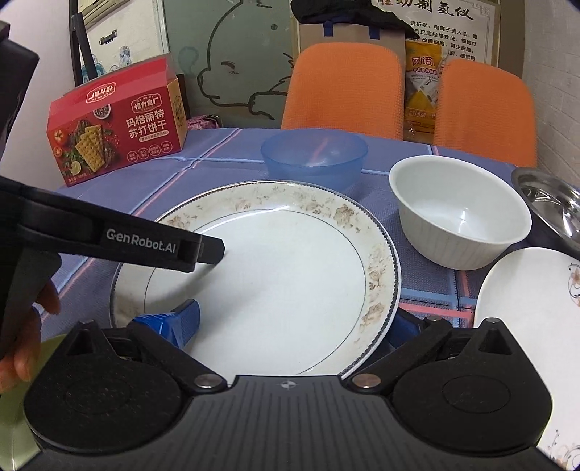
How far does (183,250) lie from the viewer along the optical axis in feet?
0.388

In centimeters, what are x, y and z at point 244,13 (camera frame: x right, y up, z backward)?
(-23.2, 111.2, -98.9)

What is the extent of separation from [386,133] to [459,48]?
27.67 inches

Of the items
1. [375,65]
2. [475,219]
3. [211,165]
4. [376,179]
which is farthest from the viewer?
[375,65]

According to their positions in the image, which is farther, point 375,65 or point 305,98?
point 305,98

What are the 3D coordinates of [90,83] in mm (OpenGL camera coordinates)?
(-317, 243, -284)

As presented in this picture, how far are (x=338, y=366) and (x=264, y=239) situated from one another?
0.324ft

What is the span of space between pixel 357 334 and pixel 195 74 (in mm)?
1636

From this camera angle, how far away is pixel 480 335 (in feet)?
0.226

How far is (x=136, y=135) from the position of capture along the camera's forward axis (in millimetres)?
330

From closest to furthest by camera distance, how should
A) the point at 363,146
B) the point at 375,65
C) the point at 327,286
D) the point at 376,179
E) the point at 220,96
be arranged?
1. the point at 327,286
2. the point at 363,146
3. the point at 376,179
4. the point at 375,65
5. the point at 220,96

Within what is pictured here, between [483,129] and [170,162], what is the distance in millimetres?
789

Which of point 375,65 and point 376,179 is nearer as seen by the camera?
point 376,179

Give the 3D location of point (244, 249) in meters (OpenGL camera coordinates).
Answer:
(-0.031, -0.008, -0.176)

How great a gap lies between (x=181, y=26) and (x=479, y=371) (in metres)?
1.753

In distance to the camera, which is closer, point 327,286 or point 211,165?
point 327,286

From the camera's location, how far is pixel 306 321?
5.24 inches

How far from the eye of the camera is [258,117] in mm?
1370

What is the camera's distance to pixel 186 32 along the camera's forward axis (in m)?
1.117

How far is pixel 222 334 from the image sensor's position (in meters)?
0.130

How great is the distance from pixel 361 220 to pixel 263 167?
17.1cm

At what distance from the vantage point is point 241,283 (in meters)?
0.155

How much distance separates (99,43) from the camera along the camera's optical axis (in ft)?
4.114
